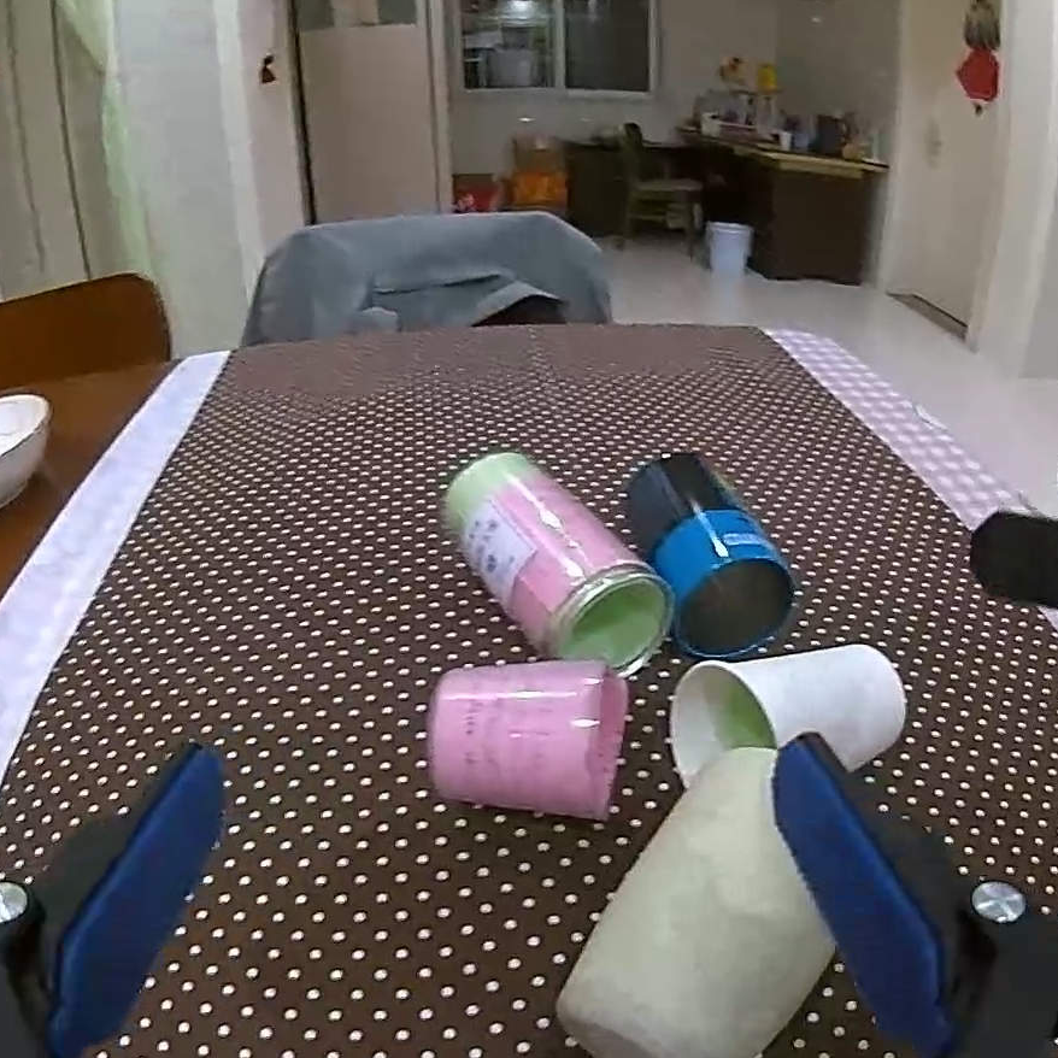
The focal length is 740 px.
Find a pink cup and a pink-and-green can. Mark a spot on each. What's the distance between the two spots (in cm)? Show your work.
Pink cup: pixel (525, 734), depth ≈ 26.9 cm
Pink-and-green can: pixel (556, 565), depth ≈ 34.3 cm
Difference across the image ≈ 6.3 cm
Depth difference = 34.3 - 26.9 = 7.4 cm
Distance = sqrt(difference across the image^2 + depth difference^2) = sqrt(6.3^2 + 7.4^2) = 9.7 cm
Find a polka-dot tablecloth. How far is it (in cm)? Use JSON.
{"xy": [272, 511], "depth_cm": 49.9}
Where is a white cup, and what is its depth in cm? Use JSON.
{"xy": [797, 710], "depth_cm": 25.5}
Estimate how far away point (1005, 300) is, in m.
2.618
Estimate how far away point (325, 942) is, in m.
0.246
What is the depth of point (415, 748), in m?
0.328
